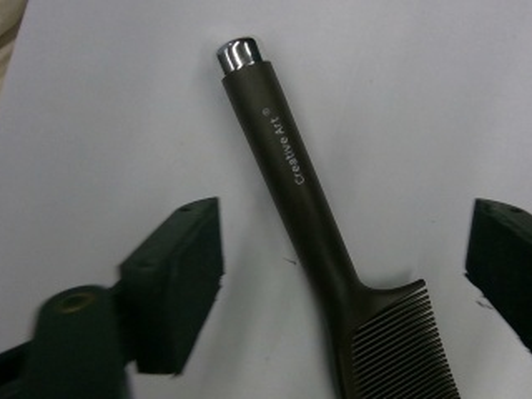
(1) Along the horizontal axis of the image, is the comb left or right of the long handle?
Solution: Right.
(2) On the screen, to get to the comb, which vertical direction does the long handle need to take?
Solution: Down.
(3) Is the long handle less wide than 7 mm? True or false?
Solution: False.
